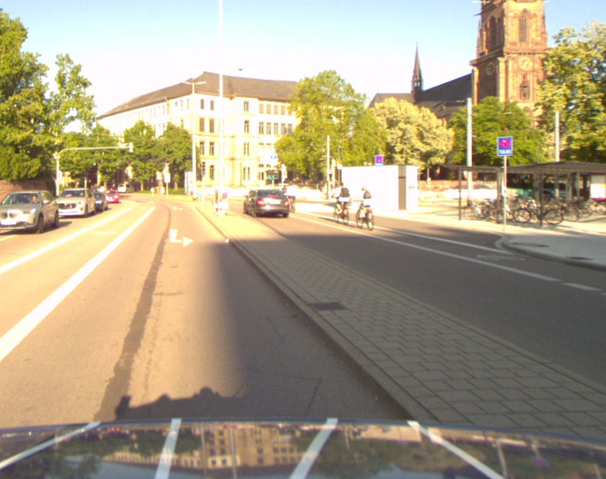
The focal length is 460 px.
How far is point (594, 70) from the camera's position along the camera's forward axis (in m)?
65.2

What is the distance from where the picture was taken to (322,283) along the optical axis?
7508 millimetres

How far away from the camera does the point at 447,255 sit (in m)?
12.2

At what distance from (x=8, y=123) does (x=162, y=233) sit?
3275 cm

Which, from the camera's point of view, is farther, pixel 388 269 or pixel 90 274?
pixel 388 269

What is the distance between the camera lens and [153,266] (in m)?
9.36

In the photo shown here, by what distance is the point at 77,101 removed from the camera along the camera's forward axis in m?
42.4

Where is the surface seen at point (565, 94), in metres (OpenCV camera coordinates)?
(28.06, -16.73, 60.71)

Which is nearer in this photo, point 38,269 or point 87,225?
point 38,269

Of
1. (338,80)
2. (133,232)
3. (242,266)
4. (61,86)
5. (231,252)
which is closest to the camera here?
(242,266)

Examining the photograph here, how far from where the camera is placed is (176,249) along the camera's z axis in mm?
11949

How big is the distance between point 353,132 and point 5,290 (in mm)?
72946

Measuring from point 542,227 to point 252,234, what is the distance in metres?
12.9

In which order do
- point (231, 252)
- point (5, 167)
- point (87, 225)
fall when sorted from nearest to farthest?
point (231, 252), point (87, 225), point (5, 167)

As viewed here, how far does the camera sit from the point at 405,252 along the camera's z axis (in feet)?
41.3

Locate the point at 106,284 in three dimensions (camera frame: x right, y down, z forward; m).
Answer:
(-3.47, 0.83, 7.62)

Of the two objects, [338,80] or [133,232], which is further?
[338,80]

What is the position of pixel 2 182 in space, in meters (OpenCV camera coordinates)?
(-26.23, -4.74, 34.78)

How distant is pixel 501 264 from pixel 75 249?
10183 mm

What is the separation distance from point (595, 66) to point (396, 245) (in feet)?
206

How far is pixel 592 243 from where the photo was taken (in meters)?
16.1

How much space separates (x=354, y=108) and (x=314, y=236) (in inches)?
2467

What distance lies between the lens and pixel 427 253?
12.5 m
